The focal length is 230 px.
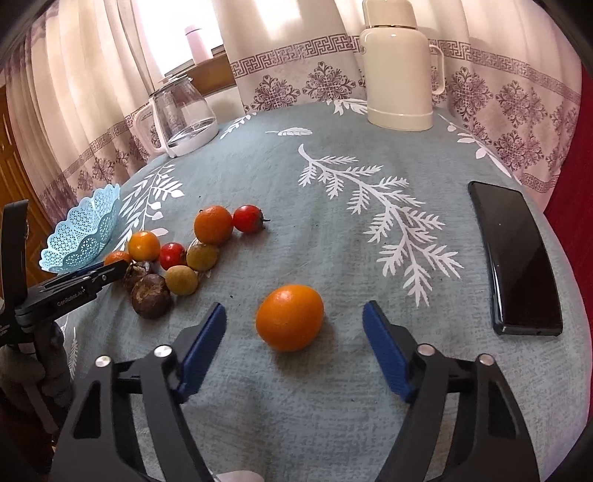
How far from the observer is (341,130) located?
13.26 inches

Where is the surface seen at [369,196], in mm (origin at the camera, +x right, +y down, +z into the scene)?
(73, -46, 211)

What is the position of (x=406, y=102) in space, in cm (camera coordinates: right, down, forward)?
(17.7, -22.6, 28.0)

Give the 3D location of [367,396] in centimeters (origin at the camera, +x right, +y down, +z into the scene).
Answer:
(3.9, 8.2, 9.9)

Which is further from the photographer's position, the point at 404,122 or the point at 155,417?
the point at 404,122

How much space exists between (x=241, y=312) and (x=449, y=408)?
0.150 m

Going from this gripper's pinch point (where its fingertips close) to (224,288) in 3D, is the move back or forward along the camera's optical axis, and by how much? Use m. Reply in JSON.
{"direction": "forward", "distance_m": 0.046}

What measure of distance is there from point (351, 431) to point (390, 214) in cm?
16.8

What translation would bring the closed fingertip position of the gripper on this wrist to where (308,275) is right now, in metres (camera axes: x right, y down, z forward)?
(0.009, -0.014, 0.037)

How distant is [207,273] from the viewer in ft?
0.624

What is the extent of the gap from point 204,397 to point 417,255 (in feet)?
0.583

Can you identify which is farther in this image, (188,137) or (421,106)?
(188,137)

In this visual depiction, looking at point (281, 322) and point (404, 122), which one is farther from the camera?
point (404, 122)

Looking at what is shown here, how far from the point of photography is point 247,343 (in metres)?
0.138

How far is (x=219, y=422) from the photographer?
0.325 feet

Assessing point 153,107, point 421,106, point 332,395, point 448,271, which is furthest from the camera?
point 153,107

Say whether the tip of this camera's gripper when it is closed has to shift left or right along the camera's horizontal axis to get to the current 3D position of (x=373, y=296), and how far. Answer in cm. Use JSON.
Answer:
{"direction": "right", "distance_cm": 5.1}

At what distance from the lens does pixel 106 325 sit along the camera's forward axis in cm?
16.7

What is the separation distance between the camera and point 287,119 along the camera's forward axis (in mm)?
434

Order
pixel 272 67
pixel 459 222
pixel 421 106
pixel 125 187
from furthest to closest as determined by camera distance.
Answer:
pixel 272 67 > pixel 125 187 > pixel 421 106 > pixel 459 222

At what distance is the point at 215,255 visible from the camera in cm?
19.3

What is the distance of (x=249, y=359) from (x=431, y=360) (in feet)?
0.351

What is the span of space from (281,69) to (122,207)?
0.523 meters

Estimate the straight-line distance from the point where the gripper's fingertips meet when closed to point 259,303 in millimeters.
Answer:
39

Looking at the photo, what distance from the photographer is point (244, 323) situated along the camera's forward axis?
149 millimetres

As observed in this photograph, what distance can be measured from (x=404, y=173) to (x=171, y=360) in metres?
0.259

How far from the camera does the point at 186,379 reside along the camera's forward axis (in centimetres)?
6.0
